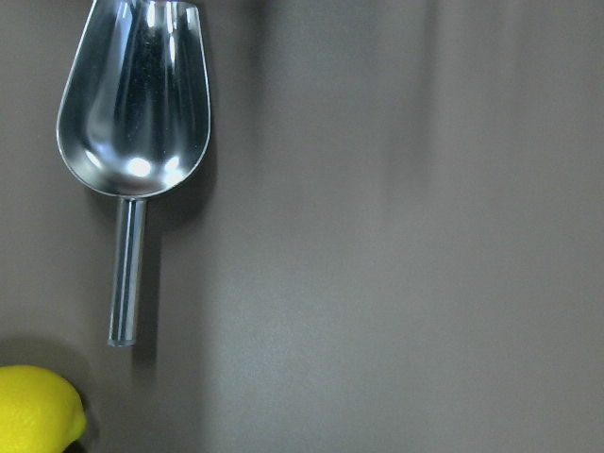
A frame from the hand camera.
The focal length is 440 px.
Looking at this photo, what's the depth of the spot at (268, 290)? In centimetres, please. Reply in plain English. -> The camera is 32.8 cm from the spot at (268, 290).
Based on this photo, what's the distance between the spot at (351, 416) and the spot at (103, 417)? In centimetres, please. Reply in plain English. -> Approximately 18.9 cm.
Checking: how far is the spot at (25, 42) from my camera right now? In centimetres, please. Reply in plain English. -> Approximately 30.2 cm.
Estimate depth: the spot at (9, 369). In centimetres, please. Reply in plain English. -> Close to 29.7 cm.
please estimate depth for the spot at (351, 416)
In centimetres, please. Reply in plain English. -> Looks like 34.0 cm.
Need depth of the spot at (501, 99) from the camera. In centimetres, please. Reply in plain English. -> I'd estimate 32.4 cm.
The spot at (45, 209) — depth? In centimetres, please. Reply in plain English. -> Around 31.2 cm.
